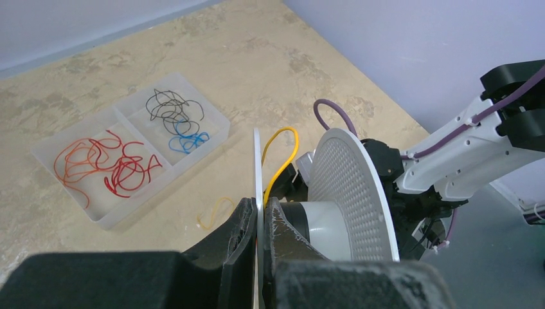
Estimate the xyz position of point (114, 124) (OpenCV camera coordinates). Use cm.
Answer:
(-31.8, -6.4, 53.9)

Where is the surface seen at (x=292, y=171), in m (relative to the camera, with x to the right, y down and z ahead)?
(0.023, 0.022, 0.414)

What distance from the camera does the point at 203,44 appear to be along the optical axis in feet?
2.31

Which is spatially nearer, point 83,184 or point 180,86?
point 83,184

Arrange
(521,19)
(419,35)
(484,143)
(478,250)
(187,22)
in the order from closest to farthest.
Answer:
1. (484,143)
2. (521,19)
3. (478,250)
4. (419,35)
5. (187,22)

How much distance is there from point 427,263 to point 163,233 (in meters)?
0.53

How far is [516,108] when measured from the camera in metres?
0.30

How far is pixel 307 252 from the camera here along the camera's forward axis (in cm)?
7.9

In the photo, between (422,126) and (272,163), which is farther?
(422,126)

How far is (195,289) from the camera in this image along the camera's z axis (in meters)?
0.04

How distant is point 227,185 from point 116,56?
396 mm

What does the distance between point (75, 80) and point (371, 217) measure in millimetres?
662

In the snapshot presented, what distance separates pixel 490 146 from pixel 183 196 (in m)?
0.48

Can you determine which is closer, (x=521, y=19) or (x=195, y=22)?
(x=521, y=19)

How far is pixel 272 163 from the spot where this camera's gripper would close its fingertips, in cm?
45.1

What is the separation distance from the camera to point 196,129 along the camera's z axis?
0.58 meters

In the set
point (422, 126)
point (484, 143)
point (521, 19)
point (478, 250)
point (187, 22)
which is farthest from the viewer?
point (422, 126)

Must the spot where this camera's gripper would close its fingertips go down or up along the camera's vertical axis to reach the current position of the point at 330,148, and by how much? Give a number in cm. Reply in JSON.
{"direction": "up", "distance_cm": 3.2}

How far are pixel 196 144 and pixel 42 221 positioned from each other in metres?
0.28

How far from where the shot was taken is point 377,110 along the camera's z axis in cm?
75.4

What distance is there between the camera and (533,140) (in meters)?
0.26

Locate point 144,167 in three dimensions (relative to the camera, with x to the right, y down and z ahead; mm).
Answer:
(-249, 20, 518)

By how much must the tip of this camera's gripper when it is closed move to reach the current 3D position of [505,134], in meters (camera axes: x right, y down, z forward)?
(0.247, -0.049, 0.137)

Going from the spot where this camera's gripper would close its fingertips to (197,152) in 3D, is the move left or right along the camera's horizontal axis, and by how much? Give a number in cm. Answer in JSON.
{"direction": "left", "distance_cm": 14.1}

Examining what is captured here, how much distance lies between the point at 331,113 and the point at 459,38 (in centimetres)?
33.4

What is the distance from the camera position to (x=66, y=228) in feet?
1.47

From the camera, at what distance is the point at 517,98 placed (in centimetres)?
29.2
